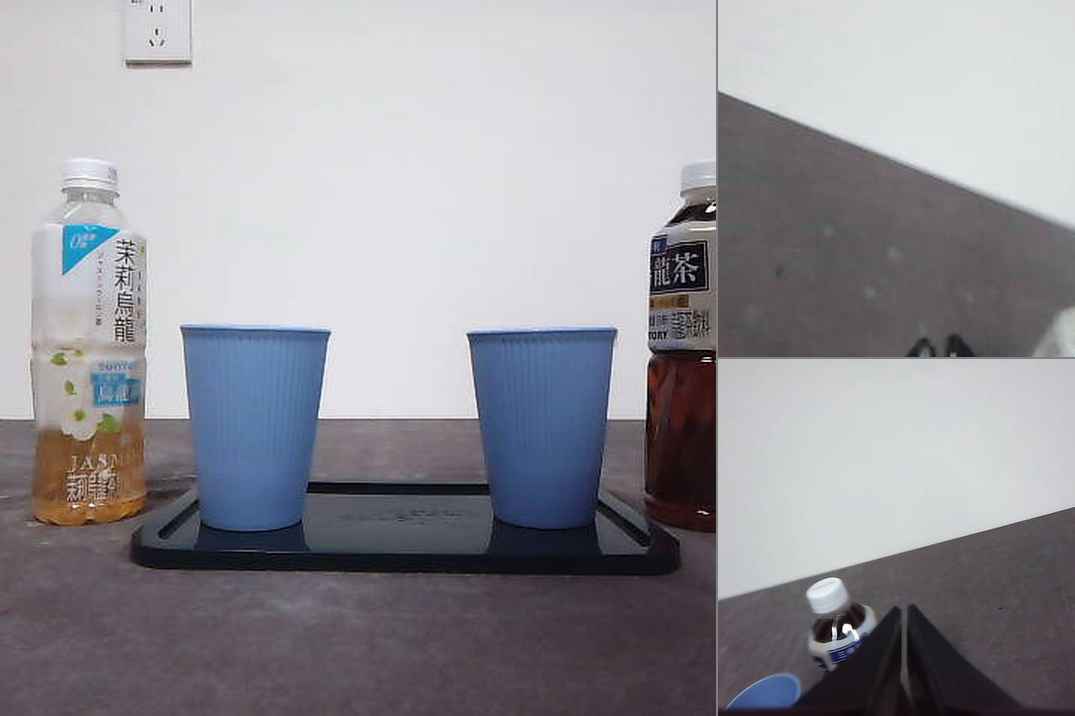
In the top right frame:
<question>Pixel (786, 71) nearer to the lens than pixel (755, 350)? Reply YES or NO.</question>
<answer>NO</answer>
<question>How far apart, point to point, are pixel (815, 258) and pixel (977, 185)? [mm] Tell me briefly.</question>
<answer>I'd say 280 millimeters.</answer>
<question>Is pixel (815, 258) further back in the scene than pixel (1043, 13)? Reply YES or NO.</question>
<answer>NO</answer>
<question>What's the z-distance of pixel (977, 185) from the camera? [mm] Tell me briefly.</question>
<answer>788 millimeters, roughly.</answer>
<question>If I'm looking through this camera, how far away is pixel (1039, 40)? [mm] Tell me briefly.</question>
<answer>I'd say 700 millimeters.</answer>
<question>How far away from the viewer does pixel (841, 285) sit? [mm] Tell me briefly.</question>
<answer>551 millimeters.</answer>
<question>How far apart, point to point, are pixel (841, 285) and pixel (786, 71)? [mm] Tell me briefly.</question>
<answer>Roughly 287 millimeters.</answer>
